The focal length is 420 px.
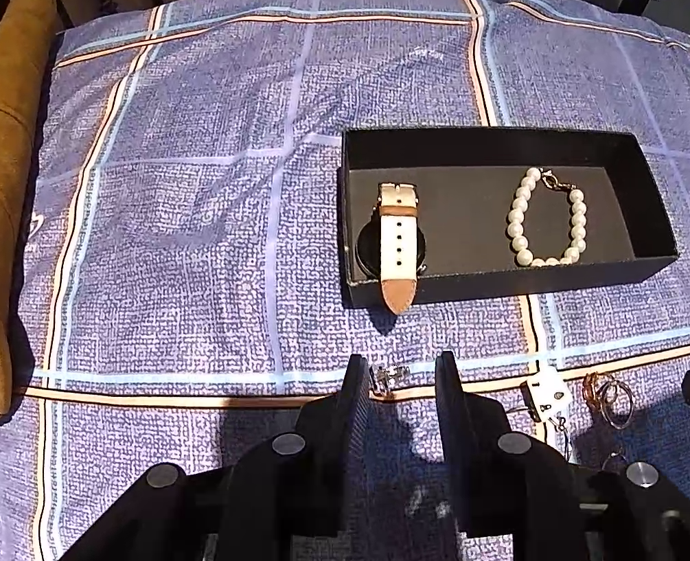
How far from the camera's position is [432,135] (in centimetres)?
23.6

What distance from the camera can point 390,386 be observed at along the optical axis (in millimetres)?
218

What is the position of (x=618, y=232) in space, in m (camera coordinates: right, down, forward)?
(0.187, -0.032, 0.245)

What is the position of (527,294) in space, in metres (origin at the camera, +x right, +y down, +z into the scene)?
(0.109, 0.010, 0.235)

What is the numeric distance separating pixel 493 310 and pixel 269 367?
0.428 feet

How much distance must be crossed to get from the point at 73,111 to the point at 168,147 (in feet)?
0.44

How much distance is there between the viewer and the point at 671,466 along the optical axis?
0.18 meters

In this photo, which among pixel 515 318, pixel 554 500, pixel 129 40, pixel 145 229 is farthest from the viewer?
pixel 129 40

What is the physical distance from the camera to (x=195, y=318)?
0.766 ft

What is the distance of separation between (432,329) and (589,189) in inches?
6.17

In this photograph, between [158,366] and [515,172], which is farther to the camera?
[515,172]

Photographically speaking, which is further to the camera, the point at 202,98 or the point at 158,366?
the point at 202,98

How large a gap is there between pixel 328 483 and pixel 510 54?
35.6 cm

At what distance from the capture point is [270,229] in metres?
0.25

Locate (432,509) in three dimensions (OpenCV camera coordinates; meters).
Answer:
(0.041, 0.119, 0.191)

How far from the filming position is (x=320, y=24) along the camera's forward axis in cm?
32.1

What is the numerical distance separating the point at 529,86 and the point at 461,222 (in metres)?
0.15

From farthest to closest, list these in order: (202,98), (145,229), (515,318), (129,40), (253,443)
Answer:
(129,40) → (202,98) → (145,229) → (515,318) → (253,443)

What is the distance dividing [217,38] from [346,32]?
0.375ft

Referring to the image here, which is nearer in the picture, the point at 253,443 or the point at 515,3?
the point at 253,443

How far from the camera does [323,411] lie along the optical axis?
0.09 meters

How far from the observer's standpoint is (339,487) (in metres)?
0.07

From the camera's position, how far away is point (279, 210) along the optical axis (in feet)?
0.83
